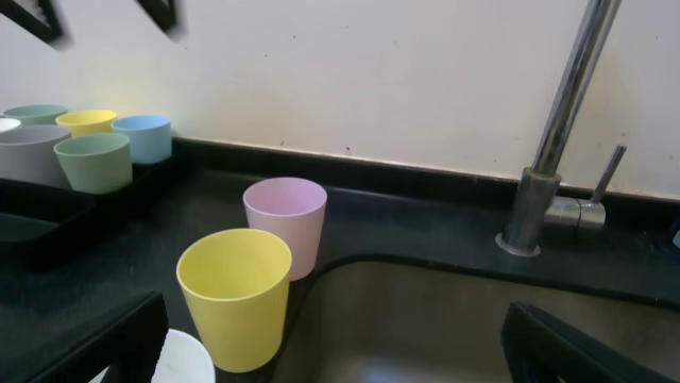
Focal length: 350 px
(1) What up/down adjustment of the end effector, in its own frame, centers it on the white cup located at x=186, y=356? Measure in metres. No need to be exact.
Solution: 0.08 metres down
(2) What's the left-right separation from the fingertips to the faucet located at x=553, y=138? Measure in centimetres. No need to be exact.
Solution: 20 centimetres to the right
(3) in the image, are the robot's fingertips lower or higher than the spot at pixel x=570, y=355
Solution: Higher
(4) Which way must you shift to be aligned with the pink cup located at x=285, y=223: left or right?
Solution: Left
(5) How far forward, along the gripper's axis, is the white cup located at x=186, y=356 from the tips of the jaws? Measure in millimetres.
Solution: 40 millimetres
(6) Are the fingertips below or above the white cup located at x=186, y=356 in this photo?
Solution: Above
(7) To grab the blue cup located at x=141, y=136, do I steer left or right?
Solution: Left
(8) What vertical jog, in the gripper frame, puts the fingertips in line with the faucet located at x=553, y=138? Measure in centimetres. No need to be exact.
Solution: 4 centimetres down
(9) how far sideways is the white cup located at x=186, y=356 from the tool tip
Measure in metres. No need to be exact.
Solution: 0.08 metres to the left
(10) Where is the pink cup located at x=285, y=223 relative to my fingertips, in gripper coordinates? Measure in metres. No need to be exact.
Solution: 0.05 metres to the left, 0.09 metres down, 0.18 metres forward
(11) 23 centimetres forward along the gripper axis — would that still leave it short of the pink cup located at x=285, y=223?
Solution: No
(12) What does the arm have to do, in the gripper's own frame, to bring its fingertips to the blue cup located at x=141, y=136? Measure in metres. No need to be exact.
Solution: 0.26 metres to the left, 0.07 metres down, 0.36 metres forward
